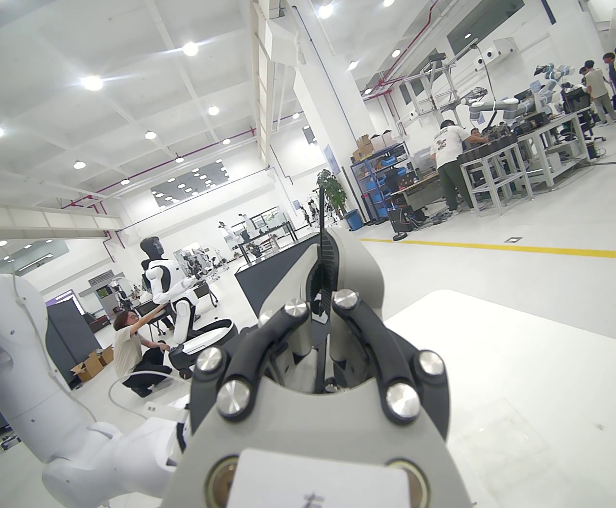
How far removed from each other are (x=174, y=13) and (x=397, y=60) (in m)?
5.28

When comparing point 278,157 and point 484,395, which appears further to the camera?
point 278,157

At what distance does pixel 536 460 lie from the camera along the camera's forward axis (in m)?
0.28

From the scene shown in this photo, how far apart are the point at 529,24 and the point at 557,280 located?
527.4 centimetres

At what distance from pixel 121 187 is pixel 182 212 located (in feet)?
5.63

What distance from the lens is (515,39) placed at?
4.03 meters

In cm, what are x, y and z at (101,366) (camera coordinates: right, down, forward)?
(-430.1, 247.0, 405.7)

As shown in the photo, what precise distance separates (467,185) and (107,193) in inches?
320.61

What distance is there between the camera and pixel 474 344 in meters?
0.52

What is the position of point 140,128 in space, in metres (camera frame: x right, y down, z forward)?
(-3.528, -2.235, 4.245)

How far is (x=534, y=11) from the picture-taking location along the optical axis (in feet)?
11.79

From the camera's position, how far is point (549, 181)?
2769 mm

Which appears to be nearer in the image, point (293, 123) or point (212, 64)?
point (212, 64)

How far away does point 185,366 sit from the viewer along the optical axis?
253.7cm

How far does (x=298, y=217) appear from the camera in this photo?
21.533 ft

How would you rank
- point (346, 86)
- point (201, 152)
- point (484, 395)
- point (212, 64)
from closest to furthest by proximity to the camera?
point (484, 395) → point (212, 64) → point (346, 86) → point (201, 152)

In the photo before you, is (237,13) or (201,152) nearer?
(237,13)

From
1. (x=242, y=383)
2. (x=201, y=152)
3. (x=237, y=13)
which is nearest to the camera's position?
(x=242, y=383)

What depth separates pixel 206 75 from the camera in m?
3.98

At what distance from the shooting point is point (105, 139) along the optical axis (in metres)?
3.99

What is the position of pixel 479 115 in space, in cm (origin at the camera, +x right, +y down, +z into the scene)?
(222.2, -175.2, 313.1)

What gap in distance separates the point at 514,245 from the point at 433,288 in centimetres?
86.2

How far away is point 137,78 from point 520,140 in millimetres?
5502
